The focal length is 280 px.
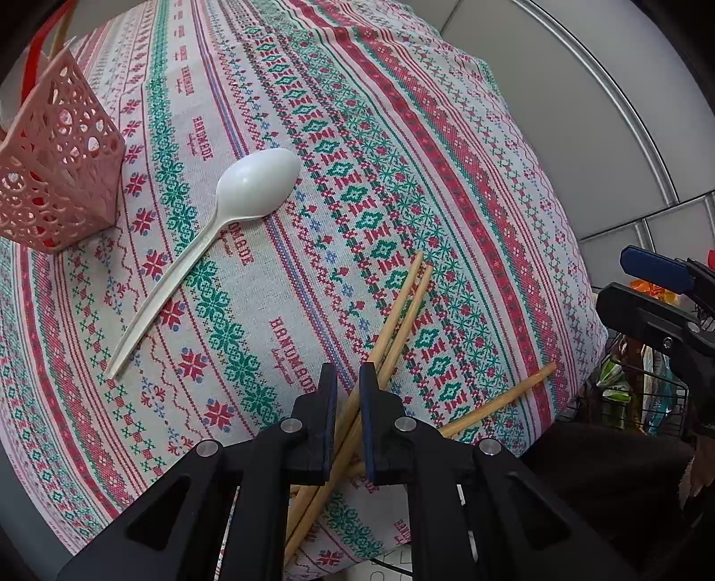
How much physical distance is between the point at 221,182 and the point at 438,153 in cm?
14.0

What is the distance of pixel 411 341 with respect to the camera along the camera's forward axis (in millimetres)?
144

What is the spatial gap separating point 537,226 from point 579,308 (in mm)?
85

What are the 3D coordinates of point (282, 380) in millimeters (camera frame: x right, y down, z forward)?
(-33, 38, 128)

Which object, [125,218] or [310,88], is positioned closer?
[125,218]

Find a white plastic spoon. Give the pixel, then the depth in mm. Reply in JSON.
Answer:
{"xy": [255, 188], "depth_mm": 122}

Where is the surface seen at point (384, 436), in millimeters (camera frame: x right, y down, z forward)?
(11, 42, 77)

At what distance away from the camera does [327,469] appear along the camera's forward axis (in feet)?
0.222

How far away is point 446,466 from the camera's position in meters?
0.060

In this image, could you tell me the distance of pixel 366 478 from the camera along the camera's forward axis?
13.1 centimetres

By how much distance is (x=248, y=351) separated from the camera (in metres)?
0.126

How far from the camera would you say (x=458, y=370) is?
149 millimetres

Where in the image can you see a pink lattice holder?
(58,179)

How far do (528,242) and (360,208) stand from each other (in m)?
0.131

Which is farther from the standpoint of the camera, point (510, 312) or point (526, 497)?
point (510, 312)

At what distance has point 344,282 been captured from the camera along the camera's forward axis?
139 mm

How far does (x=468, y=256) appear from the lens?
0.518 ft

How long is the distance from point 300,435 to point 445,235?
135 mm

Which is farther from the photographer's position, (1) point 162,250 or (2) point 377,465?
(1) point 162,250
